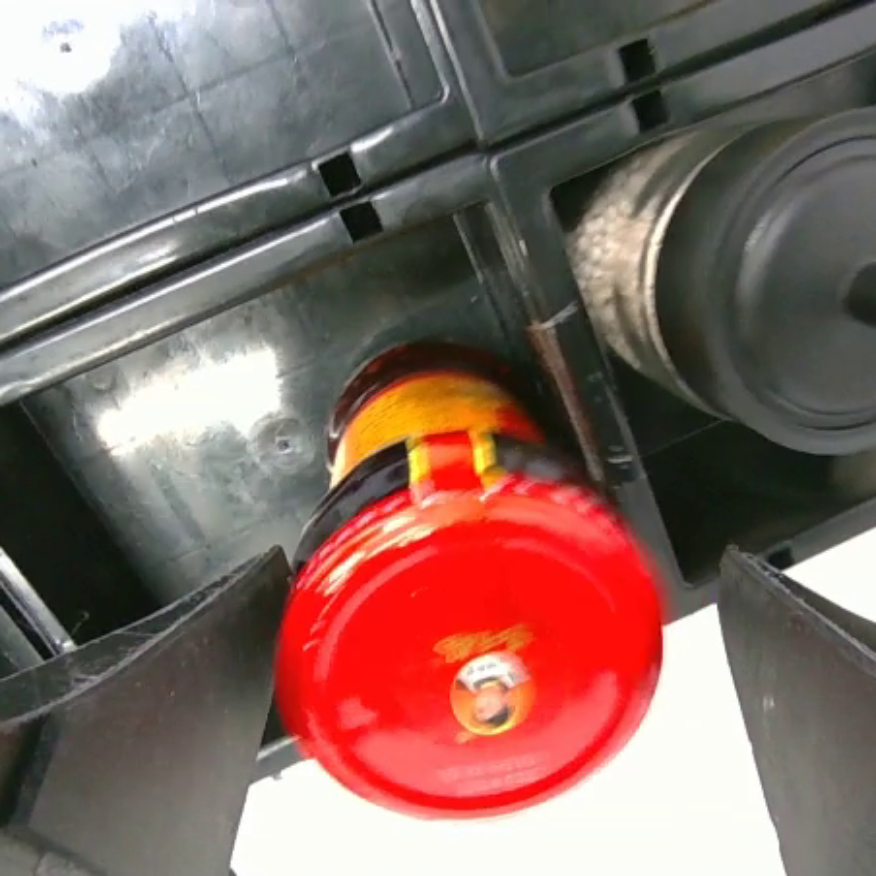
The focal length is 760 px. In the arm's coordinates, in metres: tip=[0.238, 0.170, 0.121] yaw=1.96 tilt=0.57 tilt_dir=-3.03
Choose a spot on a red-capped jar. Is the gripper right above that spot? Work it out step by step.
Red-capped jar: pixel (469, 640)
Going straight down, the gripper lands at: (501, 572)
Offset right in the picture ≈ -0.009 m
Offset up in the picture ≈ 0.002 m
Picture right, in the arm's axes = (cos(yaw), sin(yaw)) = (cos(1.96), sin(1.96)) = (-0.379, 0.925)
Picture up, in the arm's axes = (-sin(yaw), cos(yaw)) = (-0.925, -0.379)
Move = offset right · picture right + offset up · picture up = -0.009 · (-0.379, 0.925) + 0.002 · (-0.925, -0.379) = (0.002, -0.009) m
Goal = tip + move = (0.238, 0.170) + (0.002, -0.009) = (0.240, 0.161) m
Distance to move = √(0.002² + (-0.009)²) = 0.009 m
Lined up (within 0.02 m)? 0.009 < 0.02, so yes
